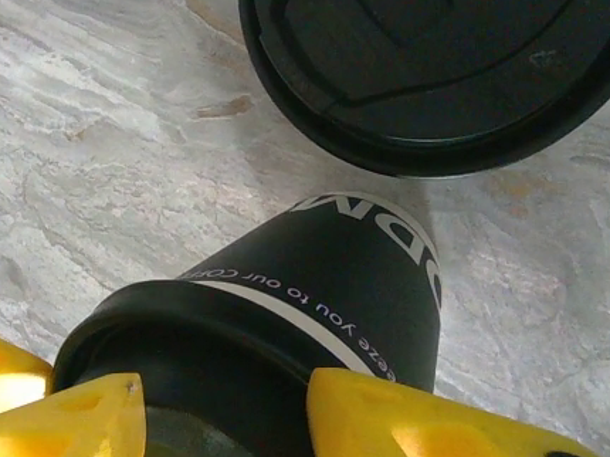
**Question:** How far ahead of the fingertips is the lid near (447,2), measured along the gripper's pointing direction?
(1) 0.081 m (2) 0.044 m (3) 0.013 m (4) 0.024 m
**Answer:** (2) 0.044 m

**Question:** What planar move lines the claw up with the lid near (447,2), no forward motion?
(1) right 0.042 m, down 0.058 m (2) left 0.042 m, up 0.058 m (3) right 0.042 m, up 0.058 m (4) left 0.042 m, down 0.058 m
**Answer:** (3) right 0.042 m, up 0.058 m

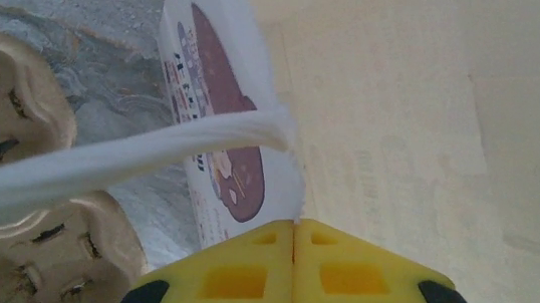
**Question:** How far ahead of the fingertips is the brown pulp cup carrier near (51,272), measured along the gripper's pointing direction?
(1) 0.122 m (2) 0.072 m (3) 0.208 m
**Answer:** (1) 0.122 m

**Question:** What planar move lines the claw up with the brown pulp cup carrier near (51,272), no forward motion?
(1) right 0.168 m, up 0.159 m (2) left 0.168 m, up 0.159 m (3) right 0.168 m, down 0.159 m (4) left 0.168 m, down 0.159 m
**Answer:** (4) left 0.168 m, down 0.159 m

